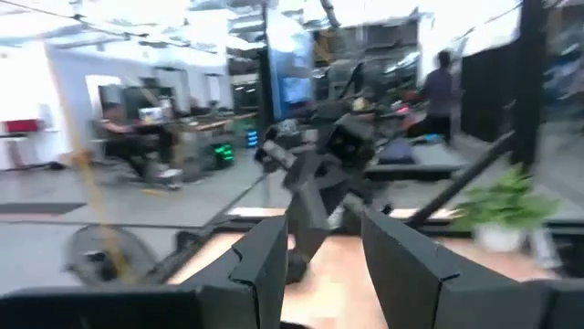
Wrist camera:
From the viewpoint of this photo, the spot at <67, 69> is 5.139 m away.
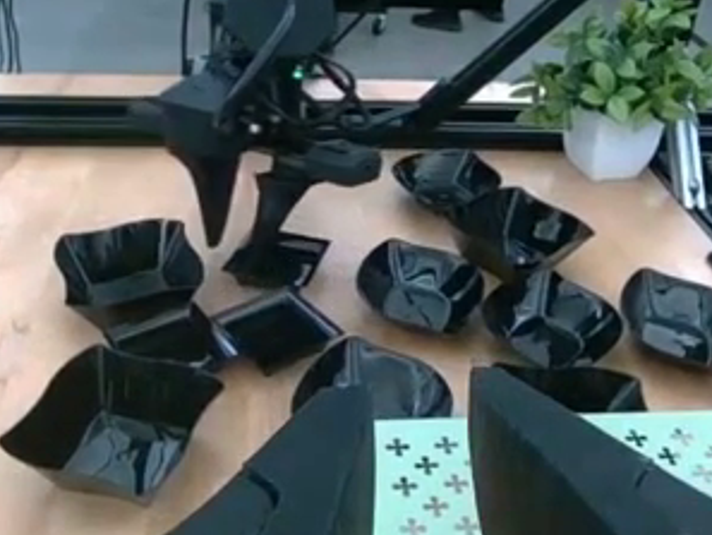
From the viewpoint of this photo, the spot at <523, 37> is 0.712 m away.
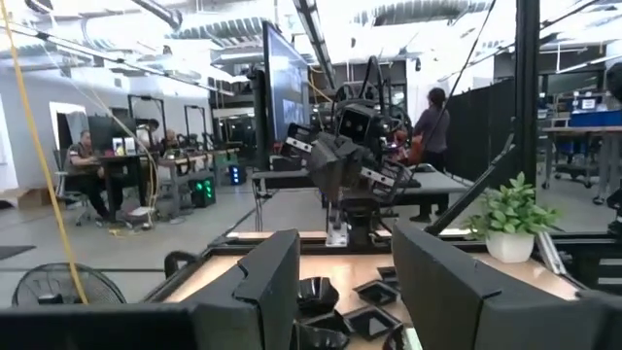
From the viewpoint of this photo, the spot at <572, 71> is 5.065 m away.
